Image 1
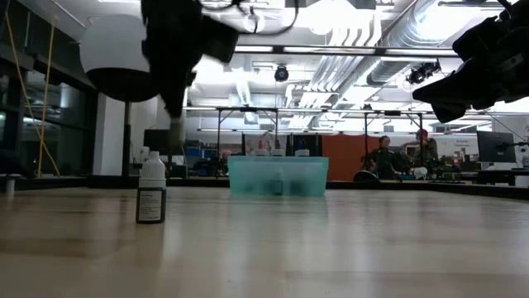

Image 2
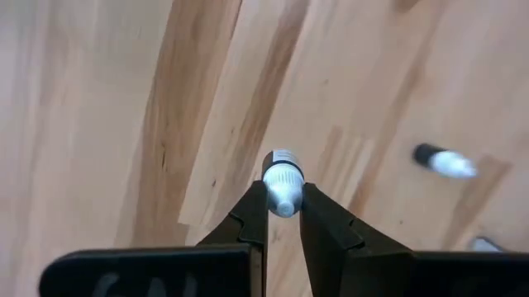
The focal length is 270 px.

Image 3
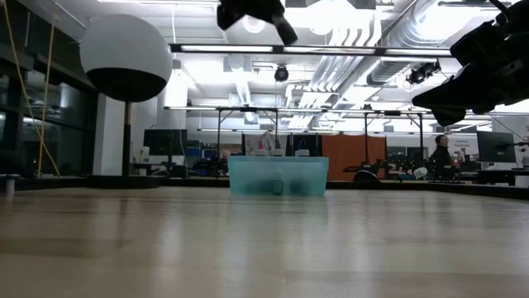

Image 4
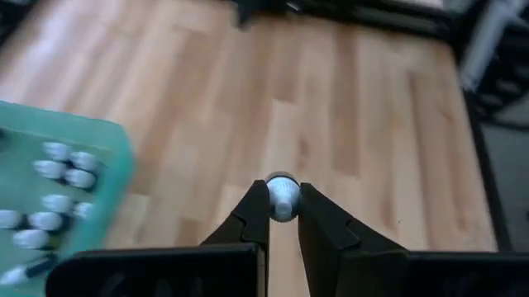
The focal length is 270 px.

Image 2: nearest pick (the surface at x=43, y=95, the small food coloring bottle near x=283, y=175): The small food coloring bottle near x=283, y=175.
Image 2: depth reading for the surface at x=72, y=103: 7.4 in.
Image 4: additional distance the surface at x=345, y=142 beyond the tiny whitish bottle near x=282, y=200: 11.7 in.
